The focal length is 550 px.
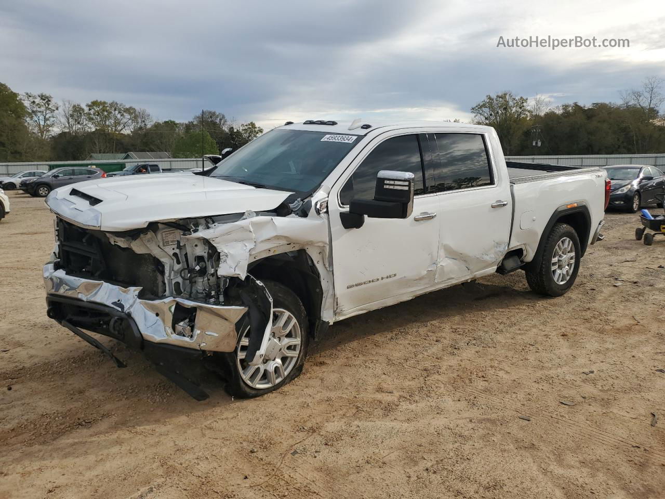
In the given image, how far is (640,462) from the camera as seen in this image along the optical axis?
3.33 meters

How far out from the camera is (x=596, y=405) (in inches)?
159

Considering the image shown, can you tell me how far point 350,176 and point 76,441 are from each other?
8.78ft

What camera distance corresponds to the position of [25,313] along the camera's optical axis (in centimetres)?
619

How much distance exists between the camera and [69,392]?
4.20 m

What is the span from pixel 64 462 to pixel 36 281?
527 centimetres

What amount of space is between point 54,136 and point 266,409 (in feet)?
267

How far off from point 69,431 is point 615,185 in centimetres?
1673

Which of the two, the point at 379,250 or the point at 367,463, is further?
the point at 379,250

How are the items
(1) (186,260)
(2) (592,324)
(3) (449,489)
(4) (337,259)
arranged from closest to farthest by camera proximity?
(3) (449,489) → (1) (186,260) → (4) (337,259) → (2) (592,324)

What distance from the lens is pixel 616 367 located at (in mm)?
4746

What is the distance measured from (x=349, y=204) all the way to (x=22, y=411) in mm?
2781

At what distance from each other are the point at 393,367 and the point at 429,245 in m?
1.14

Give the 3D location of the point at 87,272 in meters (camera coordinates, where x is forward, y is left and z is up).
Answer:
(4.05, 1.80, -0.17)

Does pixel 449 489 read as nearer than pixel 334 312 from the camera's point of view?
Yes

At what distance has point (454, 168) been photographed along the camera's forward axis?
5.29 metres

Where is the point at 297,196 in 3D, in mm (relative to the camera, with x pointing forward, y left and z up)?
(4145, 263, 400)

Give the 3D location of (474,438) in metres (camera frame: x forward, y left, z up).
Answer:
(3.57, -0.92, -1.22)

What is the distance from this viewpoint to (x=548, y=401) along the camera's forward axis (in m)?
4.11

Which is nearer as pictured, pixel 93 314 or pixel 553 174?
pixel 93 314

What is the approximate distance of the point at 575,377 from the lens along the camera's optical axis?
14.9 ft

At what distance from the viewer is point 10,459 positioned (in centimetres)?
329

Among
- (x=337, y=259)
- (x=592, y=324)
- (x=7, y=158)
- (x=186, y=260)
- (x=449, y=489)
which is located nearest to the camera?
(x=449, y=489)
